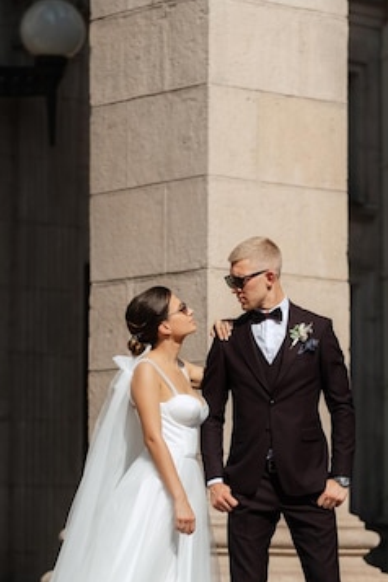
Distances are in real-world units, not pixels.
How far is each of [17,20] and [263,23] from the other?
6426mm

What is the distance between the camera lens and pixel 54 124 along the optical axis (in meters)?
19.5

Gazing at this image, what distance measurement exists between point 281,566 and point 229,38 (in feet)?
10.7

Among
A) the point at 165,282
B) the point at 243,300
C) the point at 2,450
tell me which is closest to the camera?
the point at 243,300

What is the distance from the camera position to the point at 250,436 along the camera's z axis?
33.5 ft

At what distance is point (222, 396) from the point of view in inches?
407

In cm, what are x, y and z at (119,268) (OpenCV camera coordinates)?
(-47, -14, 1386)

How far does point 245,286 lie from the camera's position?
10185 mm

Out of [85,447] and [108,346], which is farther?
[85,447]

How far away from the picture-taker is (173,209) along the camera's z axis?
44.4ft

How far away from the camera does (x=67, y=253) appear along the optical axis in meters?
20.0

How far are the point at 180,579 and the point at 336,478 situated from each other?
35.6 inches

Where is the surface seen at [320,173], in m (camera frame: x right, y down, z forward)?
(0.80, -0.74, 13.88)

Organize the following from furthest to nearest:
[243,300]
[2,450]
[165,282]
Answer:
[2,450] > [165,282] > [243,300]

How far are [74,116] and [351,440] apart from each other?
10567mm

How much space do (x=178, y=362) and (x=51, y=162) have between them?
366 inches

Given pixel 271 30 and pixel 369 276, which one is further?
pixel 369 276

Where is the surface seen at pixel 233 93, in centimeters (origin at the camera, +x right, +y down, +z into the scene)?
(25, -121, 1355)

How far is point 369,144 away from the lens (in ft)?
74.6

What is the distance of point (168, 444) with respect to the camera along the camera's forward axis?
10473 mm

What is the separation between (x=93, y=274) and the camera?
14028mm

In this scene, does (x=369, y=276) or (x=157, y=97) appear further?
(x=369, y=276)

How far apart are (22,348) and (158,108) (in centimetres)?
620
